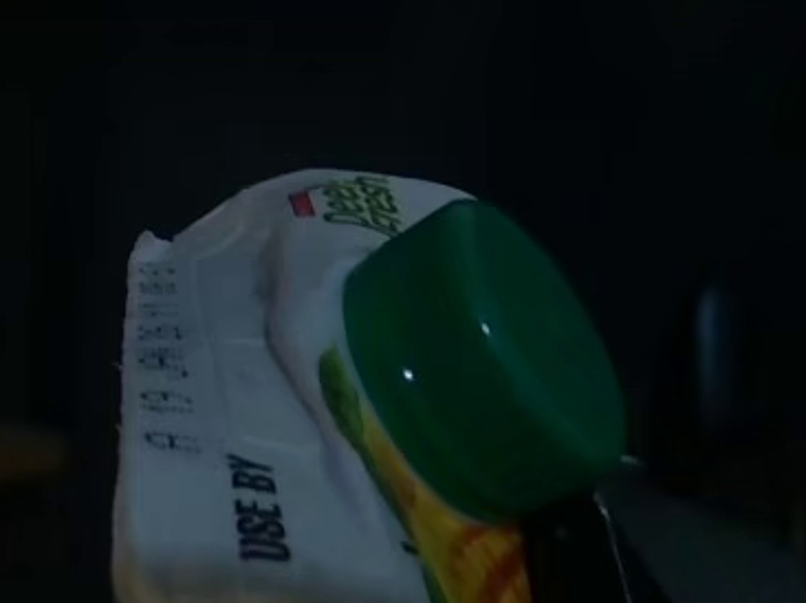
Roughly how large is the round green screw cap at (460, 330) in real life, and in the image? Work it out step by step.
Real size ≈ 2.6 cm
Edge pixels: (402, 234), (564, 498)
Size in pixels = √((564 - 402)² + (498 - 234)²) = 310 px
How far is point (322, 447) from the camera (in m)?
0.070
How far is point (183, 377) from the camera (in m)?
0.074
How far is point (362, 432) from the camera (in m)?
0.072
